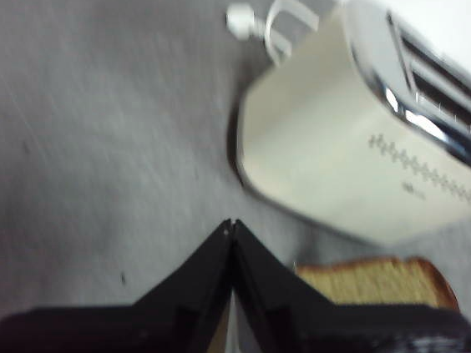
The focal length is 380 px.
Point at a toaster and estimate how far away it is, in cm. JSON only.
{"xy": [365, 134], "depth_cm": 28.5}
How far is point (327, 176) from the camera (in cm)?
32.8
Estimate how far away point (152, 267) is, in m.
0.296
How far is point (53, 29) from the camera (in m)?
0.351
